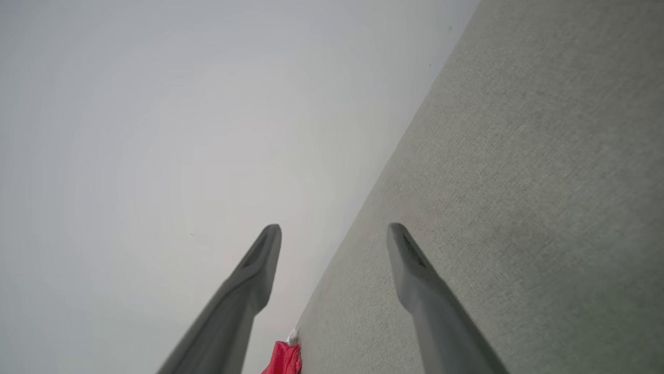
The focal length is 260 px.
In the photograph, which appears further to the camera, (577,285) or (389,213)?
(389,213)

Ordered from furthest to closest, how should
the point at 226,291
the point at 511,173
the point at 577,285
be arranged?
the point at 511,173, the point at 577,285, the point at 226,291

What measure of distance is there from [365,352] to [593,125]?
30.9 centimetres

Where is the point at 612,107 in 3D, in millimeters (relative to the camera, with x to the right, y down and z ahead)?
(155, -43, 137)

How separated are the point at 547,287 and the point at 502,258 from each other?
0.034 m

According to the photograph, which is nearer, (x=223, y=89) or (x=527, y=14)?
(x=527, y=14)

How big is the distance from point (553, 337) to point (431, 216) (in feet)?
0.461

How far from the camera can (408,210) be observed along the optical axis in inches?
12.37

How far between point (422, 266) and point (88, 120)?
72.7 centimetres

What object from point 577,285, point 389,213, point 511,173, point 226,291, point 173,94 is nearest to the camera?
point 226,291

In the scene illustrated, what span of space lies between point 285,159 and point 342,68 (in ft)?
0.778

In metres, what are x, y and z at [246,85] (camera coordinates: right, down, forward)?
(-0.177, -0.212, 0.537)

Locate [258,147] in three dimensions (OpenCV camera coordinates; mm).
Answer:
(-169, -90, 597)

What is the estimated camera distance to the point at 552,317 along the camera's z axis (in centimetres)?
14.2

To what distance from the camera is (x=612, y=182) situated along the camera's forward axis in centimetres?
13.0

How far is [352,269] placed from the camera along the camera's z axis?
438mm

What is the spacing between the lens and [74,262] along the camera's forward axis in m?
0.673

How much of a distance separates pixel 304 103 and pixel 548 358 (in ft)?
1.742

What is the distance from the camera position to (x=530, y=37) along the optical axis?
0.681 feet

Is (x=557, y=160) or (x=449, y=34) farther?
(x=449, y=34)

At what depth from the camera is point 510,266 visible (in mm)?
173

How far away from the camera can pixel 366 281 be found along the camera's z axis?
14.44 inches

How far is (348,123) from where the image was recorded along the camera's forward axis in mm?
582
